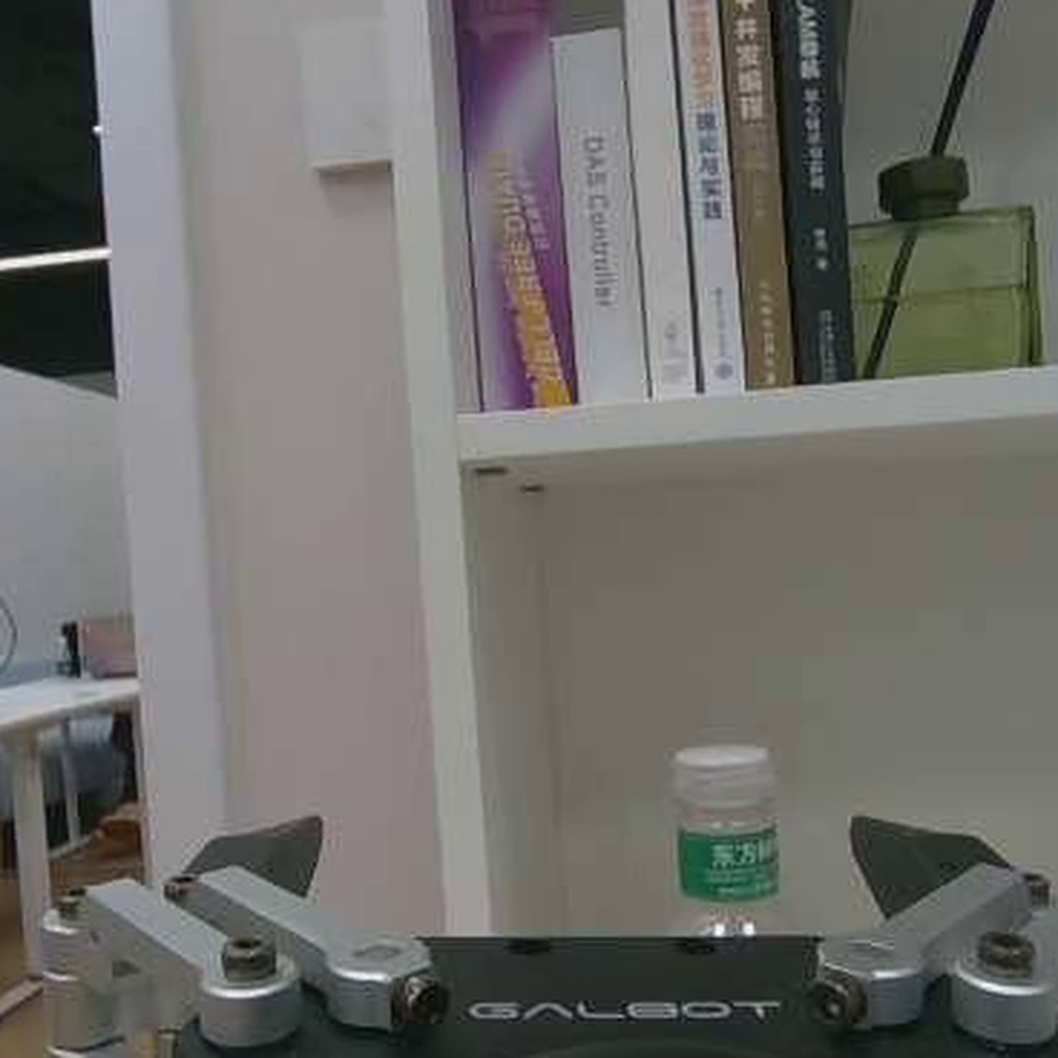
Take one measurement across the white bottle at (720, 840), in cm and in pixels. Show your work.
Actual size ≈ 3.9 cm
Opposite edges: (677, 840), (774, 840)
Apparent size = 774 − 677 = 97 px
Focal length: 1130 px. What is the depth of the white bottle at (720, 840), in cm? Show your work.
Distance = focal length × actual size ÷ apparent size = 1130 × 3.9 ÷ 97 = 45.4 cm
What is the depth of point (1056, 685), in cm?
63.9
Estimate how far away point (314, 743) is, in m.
0.708
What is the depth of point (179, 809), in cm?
71.2
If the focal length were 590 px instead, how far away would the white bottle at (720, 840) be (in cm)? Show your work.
Distance = focal length × actual size ÷ apparent size = 590 × 3.9 ÷ 97 = 23.7 cm
